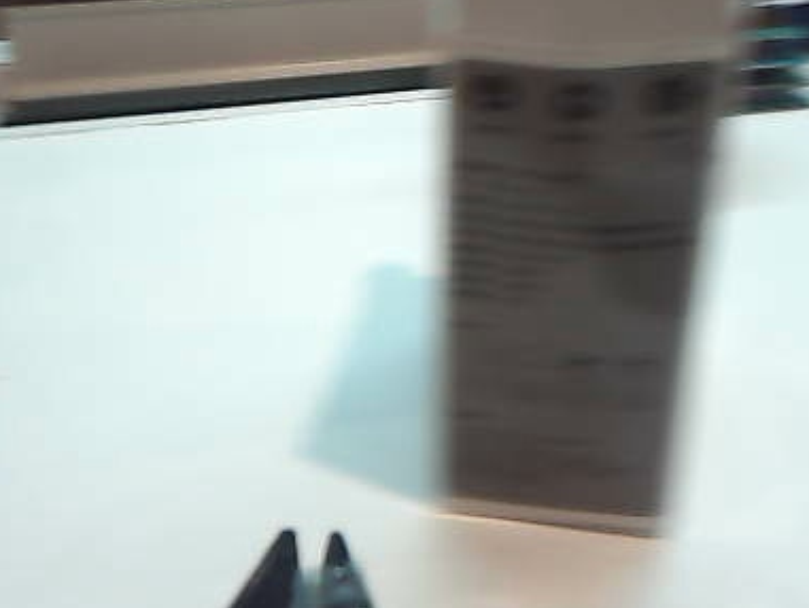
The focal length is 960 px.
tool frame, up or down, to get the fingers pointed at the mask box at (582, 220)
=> Down.
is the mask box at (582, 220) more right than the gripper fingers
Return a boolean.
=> True
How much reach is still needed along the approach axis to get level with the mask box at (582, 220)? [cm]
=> About 16.4 cm.
